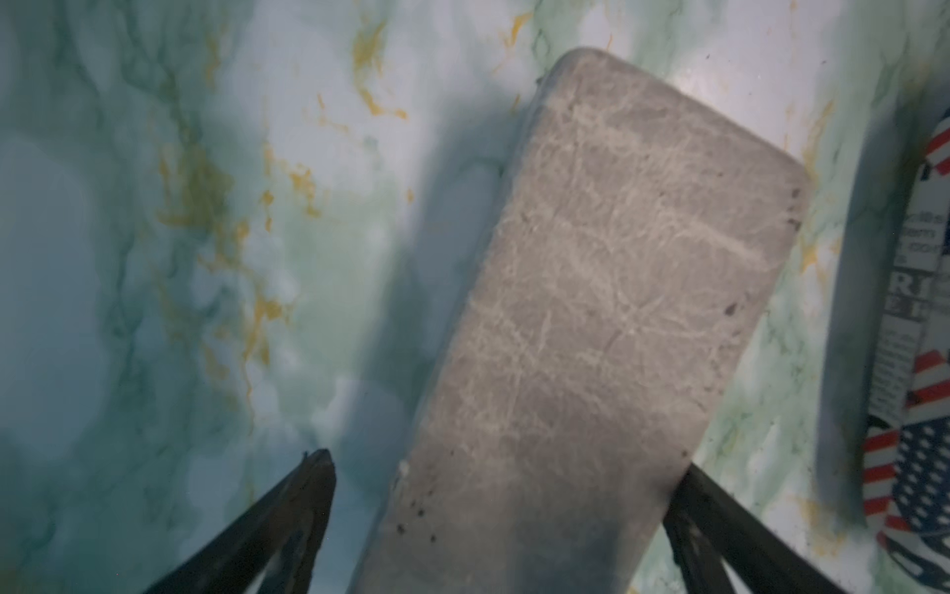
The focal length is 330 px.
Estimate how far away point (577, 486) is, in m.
0.075
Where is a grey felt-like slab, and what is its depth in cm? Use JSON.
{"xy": [654, 207], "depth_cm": 6.9}
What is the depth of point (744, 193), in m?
0.069
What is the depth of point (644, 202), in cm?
6.9
